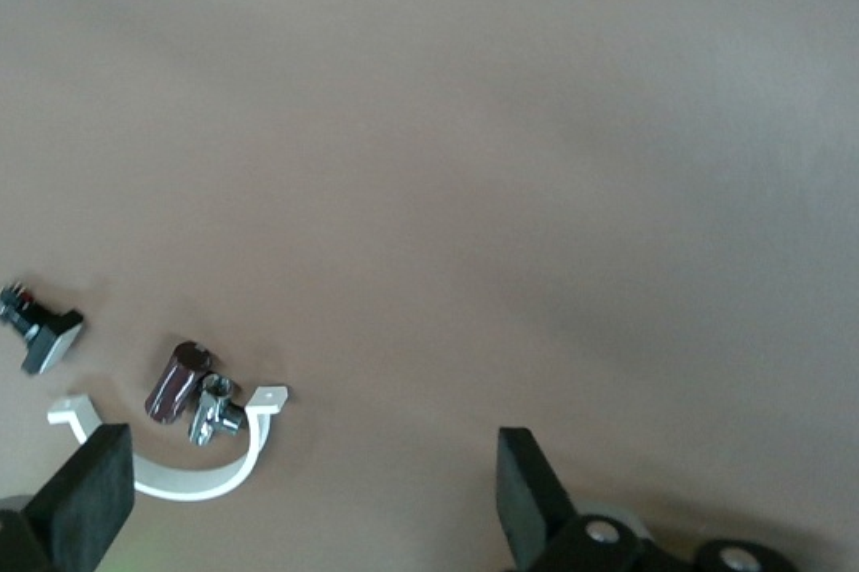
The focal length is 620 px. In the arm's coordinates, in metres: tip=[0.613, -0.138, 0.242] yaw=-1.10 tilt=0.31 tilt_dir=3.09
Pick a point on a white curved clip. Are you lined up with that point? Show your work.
White curved clip: at (165, 483)
Where the gripper would land: (396, 190)
Offset right in the picture ≈ -0.190 m
Offset up in the picture ≈ -0.257 m
Picture right, in the arm's axes = (cos(yaw), sin(yaw)) = (cos(-1.10), sin(-1.10)) = (0.454, -0.891)
Picture up, in the arm's axes = (-sin(yaw), cos(yaw)) = (0.891, 0.454)
Move = offset right * picture right + offset up * picture up = -0.190 * (0.454, -0.891) + (-0.257) * (0.891, 0.454) = (-0.315, 0.053) m
Target = tip + move = (0.613, -0.138) + (-0.315, 0.053) = (0.298, -0.085) m
Length of the move = sqrt((-0.315)^2 + 0.053^2) = 0.319 m
Lined up (within 0.02 m)? 0.319 >= 0.02, so no
